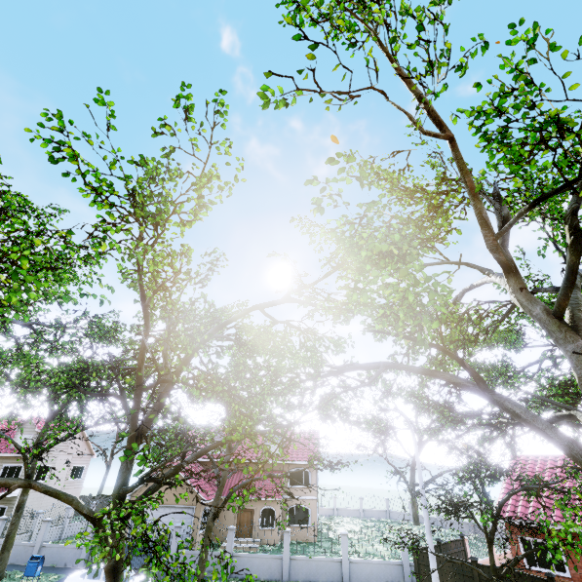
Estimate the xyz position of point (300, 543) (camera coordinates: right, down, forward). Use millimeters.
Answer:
(892, 22205, 27698)

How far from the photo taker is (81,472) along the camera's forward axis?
34.0m

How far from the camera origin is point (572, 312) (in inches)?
225

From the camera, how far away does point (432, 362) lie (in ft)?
28.6

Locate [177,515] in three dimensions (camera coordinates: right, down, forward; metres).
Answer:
(-8.97, 17.84, 25.19)

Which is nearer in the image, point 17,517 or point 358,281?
point 358,281

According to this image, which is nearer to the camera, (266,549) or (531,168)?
(531,168)

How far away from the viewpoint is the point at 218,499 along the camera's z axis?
19.5 m

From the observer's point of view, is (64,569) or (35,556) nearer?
(35,556)

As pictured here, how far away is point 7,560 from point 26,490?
3.45 meters

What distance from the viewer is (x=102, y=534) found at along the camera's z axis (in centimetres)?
607

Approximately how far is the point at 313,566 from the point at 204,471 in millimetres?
15436

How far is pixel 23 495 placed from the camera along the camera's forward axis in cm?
2027

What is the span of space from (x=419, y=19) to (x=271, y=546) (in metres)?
33.2

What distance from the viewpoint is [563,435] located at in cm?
484

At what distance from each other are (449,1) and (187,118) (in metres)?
5.00

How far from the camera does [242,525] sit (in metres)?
27.6

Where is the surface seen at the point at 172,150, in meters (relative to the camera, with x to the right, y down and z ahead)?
(-2.64, -3.12, 6.94)

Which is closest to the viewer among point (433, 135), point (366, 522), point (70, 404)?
point (433, 135)

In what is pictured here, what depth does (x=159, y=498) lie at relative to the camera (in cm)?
803

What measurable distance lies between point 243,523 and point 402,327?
99.5 feet

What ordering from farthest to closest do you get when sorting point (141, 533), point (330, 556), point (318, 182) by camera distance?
point (330, 556), point (141, 533), point (318, 182)

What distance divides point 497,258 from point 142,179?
25.6ft
